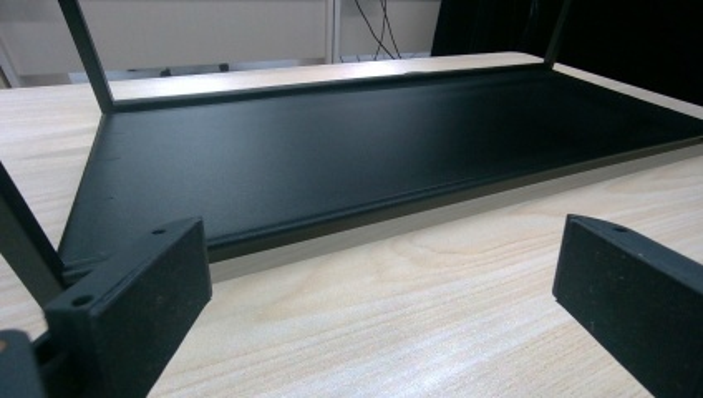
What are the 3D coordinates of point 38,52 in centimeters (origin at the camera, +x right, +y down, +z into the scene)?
(-105.7, -49.9, 121.2)

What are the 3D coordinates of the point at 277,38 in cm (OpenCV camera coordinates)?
(-29.9, -65.6, 146.5)

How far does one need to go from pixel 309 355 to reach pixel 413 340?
0.051m

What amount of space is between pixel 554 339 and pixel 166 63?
155.0cm

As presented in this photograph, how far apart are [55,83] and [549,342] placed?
1.689m

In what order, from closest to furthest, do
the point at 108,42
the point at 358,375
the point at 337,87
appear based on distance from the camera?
the point at 358,375 → the point at 337,87 → the point at 108,42

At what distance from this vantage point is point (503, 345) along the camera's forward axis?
175mm

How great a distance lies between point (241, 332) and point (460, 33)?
4.663 ft

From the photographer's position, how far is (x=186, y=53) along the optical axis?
4.499ft

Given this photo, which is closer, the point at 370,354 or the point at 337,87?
the point at 370,354

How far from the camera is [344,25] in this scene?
61.23 inches

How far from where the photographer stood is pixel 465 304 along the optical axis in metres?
0.194

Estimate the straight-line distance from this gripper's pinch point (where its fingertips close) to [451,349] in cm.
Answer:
9.6

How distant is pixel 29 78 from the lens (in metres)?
1.249

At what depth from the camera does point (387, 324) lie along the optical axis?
183mm

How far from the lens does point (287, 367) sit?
16.2 cm

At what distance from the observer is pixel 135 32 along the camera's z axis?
4.186 ft

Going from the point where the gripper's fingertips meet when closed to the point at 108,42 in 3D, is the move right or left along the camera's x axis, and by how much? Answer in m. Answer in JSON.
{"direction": "left", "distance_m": 0.868}

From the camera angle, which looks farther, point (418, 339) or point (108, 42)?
point (108, 42)

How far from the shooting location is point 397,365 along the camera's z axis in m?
0.165

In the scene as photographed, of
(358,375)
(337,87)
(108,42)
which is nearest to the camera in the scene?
(358,375)

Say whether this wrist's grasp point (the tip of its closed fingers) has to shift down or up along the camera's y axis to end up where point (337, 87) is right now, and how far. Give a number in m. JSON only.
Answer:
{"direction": "up", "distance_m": 0.143}

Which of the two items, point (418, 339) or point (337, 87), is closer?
point (418, 339)

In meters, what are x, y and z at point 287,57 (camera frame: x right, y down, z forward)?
(-0.268, -0.602, 1.519)

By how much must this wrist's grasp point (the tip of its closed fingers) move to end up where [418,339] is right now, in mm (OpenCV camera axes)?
(24, 61, 63)

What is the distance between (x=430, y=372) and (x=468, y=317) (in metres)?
0.039

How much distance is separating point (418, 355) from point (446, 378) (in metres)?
0.016
